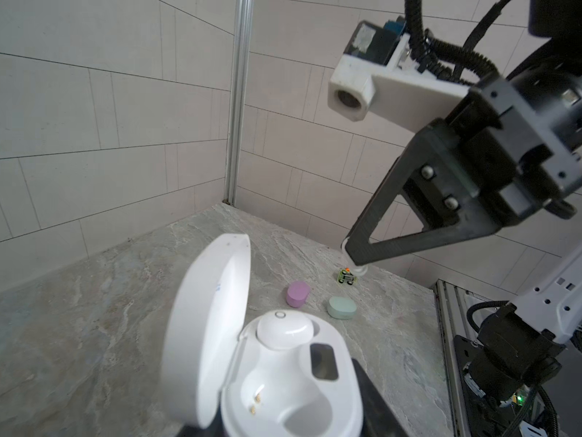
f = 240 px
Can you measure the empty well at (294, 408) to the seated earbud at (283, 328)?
2.3 cm

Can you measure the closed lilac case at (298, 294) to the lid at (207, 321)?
45.2 cm

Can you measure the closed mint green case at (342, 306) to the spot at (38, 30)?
65.7 cm

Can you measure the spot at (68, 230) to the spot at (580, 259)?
84.7 cm

